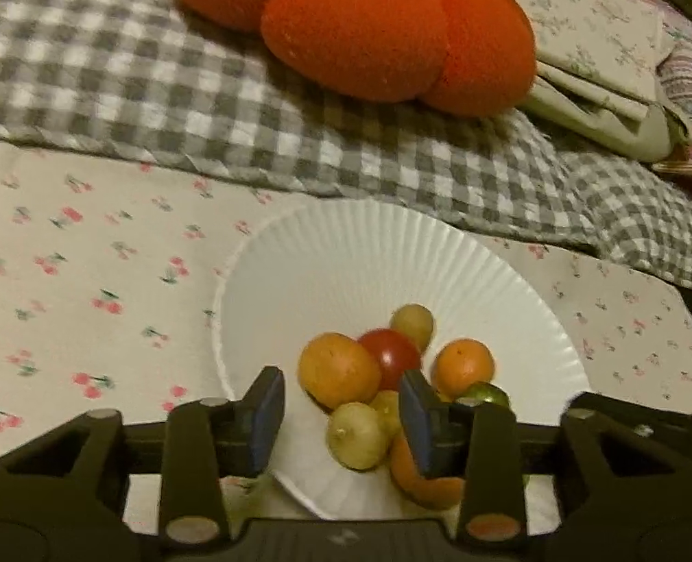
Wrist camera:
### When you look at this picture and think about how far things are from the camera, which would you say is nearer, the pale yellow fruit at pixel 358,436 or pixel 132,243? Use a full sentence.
Comparing the pale yellow fruit at pixel 358,436 and pixel 132,243, the smaller distance from the camera belongs to the pale yellow fruit at pixel 358,436.

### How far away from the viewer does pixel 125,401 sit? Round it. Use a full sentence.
Along the camera's viewing axis, pixel 125,401 is 0.21 metres out.

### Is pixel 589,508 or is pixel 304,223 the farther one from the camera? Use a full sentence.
Between pixel 304,223 and pixel 589,508, the one that lies farther from the camera is pixel 304,223.

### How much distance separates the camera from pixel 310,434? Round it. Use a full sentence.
Looking through the camera, pixel 310,434 is about 0.21 metres away.

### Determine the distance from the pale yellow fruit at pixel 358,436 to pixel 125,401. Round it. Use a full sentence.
From the pale yellow fruit at pixel 358,436 to pixel 125,401 it is 0.10 metres.

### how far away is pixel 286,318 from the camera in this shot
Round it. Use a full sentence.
Along the camera's viewing axis, pixel 286,318 is 0.24 metres out.

